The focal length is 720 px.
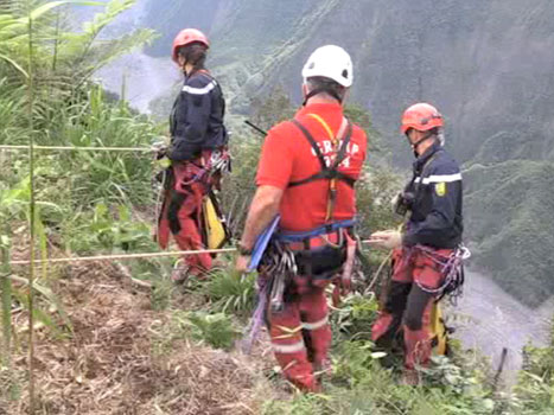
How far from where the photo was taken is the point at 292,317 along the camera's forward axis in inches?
163

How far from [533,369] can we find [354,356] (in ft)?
8.96

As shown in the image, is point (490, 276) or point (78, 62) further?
point (490, 276)

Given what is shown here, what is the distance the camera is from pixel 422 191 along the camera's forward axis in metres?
5.30

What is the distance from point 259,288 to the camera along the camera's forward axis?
13.8 ft

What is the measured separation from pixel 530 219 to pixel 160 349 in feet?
234

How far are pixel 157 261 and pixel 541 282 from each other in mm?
65014

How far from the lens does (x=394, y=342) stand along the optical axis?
5.77 m

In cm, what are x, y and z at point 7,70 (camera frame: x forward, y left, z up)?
(739, 272, 139)

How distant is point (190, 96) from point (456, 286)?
8.18ft

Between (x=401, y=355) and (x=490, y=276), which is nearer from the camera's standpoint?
(x=401, y=355)

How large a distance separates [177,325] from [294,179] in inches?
43.2

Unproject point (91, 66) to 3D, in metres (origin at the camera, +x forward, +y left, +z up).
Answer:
(7.30, 1.85, 1.41)

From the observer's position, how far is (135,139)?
6.82 meters

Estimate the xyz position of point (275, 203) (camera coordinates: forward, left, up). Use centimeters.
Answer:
(366, 1, 2)

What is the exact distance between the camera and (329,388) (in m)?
4.14

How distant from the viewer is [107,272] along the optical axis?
15.9 feet

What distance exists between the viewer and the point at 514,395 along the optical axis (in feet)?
13.1

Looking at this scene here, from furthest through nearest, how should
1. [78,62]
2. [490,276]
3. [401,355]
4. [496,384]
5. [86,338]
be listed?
1. [490,276]
2. [78,62]
3. [401,355]
4. [496,384]
5. [86,338]

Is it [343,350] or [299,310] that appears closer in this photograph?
[299,310]

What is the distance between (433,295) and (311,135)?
7.22ft

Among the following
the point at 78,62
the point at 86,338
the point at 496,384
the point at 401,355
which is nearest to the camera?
the point at 86,338

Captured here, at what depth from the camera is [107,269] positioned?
4.86 meters
